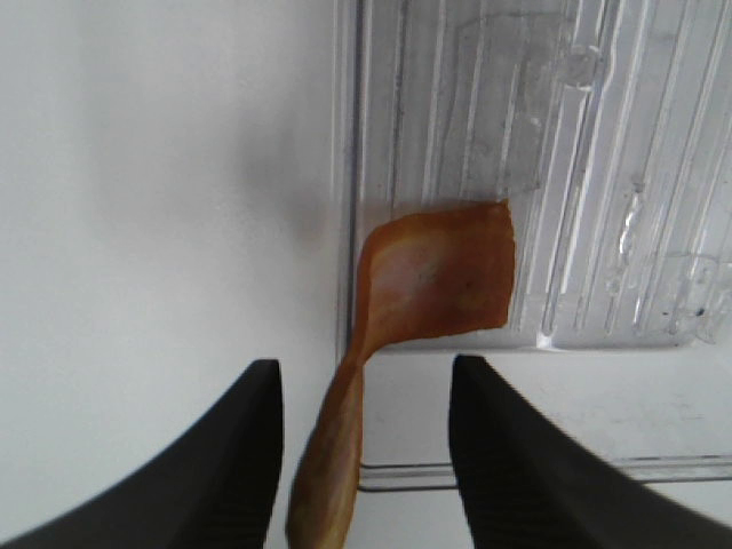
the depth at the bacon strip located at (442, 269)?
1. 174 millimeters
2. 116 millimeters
1. 174 millimeters
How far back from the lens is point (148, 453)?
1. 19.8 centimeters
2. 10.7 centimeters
1. 19.8 centimeters
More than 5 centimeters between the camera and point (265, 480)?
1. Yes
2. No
1. Yes
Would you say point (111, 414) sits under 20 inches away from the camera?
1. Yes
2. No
1. Yes
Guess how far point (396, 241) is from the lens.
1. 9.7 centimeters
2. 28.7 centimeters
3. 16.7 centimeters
3. 16.7 centimeters
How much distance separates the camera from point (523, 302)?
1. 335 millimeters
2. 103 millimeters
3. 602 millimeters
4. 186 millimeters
4. 186 millimeters
